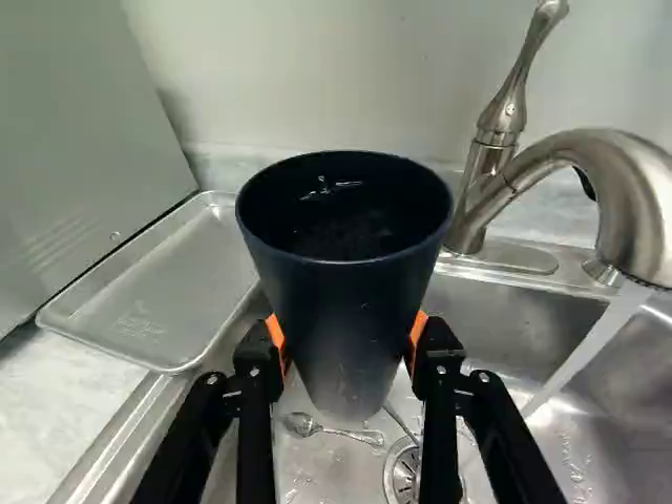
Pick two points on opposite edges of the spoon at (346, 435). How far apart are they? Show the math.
True size ≈ 16.2 cm
Endpoints: (283, 420), (383, 445)
Size in pixels = √((383 − 283)² + (445 − 420)²) = 103 px
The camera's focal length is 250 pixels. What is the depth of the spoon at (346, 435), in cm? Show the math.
Distance from the camera = focal length × true size ÷ size in pixels = 250 × 16.2 ÷ 103 = 39.3 cm
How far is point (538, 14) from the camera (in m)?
0.182
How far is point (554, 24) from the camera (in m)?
0.185
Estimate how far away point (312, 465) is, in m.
0.364
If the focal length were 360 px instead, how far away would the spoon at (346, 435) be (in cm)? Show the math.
Distance from the camera = focal length × true size ÷ size in pixels = 360 × 16.2 ÷ 103 = 56.6 cm
